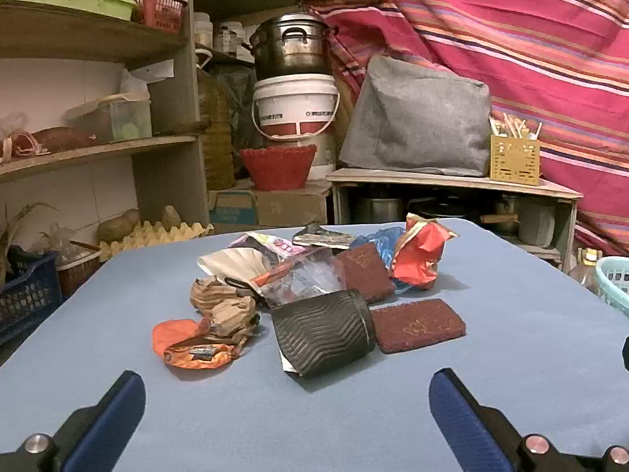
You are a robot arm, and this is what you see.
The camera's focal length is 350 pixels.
<question>When pixel columns are numbered from the right, which object has the smaller column index, the orange wrapper at (x=194, y=345) or the black ribbed cup?
(A) the black ribbed cup (B) the orange wrapper</question>
<answer>(A)</answer>
<question>Suppose the orange wrapper at (x=194, y=345) stays put and the black ribbed cup is blown toward it. Would the black ribbed cup drift to the right in the photo?
(A) yes (B) no</question>
<answer>(B)</answer>
<question>Ranking the objects by how close they appear to the image's bottom edge, closest first, does the red foil wrapper at (x=422, y=252) rank above the orange wrapper at (x=194, y=345)?
(A) yes (B) no</question>
<answer>(B)</answer>
